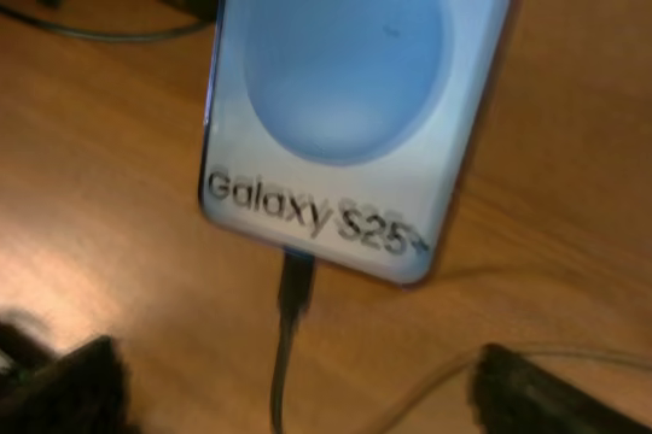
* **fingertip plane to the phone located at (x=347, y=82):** 35 mm
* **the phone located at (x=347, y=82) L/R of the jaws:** right
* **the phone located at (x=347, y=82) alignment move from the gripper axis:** right: 12 mm / up: 60 mm
